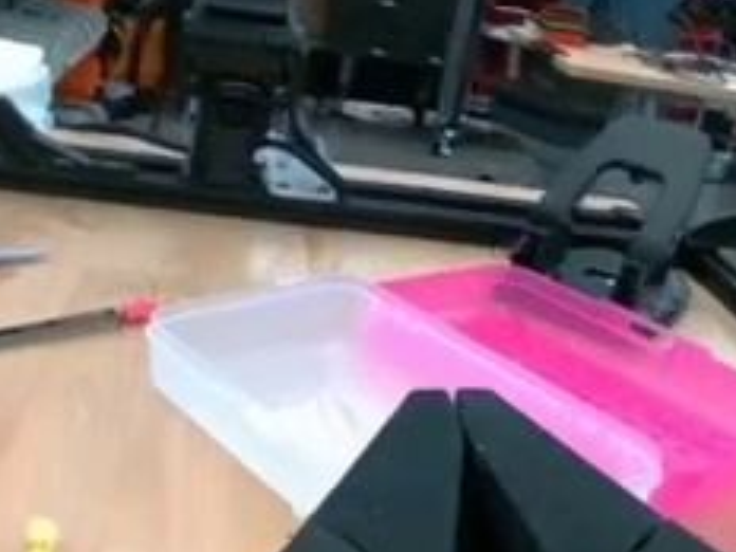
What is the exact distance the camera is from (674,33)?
11.238 feet

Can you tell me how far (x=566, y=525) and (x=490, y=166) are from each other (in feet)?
13.461

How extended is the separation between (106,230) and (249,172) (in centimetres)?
12.3

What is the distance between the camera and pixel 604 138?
2.312ft

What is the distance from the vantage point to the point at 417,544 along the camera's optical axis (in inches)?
2.80

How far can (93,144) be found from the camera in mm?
825

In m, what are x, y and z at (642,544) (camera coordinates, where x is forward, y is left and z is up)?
(0.071, -0.019, -0.018)

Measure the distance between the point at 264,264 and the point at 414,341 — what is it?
179 mm

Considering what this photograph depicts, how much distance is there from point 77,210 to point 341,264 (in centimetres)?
18.7

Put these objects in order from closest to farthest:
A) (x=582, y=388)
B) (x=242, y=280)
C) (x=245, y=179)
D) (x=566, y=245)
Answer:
(x=582, y=388) < (x=242, y=280) < (x=566, y=245) < (x=245, y=179)

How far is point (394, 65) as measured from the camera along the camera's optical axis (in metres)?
4.476

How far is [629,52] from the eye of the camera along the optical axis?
288.0 centimetres

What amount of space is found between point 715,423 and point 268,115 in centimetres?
38.2

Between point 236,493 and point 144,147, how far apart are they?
1.564ft

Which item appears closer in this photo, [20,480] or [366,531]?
[366,531]

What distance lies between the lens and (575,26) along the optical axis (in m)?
3.298

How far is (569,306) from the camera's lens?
60.9cm

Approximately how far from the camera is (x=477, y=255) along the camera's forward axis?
751 millimetres

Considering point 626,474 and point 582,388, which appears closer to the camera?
point 626,474

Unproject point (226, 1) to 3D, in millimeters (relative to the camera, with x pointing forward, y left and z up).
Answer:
(704, 98, 190)

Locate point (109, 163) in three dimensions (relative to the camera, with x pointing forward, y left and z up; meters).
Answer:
(0.734, 0.187, 0.081)

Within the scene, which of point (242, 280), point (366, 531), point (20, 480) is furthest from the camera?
point (242, 280)

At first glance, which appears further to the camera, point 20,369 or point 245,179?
point 245,179
